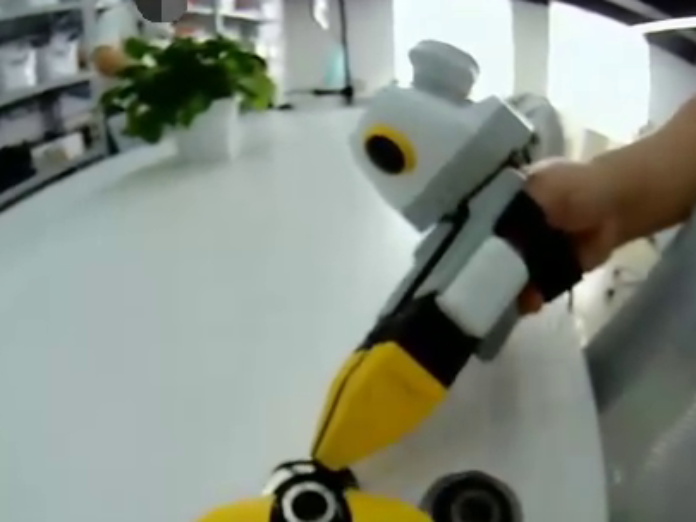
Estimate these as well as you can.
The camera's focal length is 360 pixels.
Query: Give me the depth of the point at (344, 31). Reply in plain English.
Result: The depth of the point at (344, 31) is 177.0cm.
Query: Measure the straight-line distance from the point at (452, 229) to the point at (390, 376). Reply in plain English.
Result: Measured point to point, the point at (452, 229) and the point at (390, 376) are 9.2cm apart.
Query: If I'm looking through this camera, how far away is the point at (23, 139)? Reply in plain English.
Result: From the lens, the point at (23, 139) is about 165.7cm away.
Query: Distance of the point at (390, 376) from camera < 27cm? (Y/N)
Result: Y
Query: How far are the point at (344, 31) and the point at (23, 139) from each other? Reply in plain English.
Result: The distance from the point at (344, 31) to the point at (23, 139) is 216.6cm.
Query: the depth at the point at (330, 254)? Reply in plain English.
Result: The point at (330, 254) has a depth from the camera of 31.1cm.
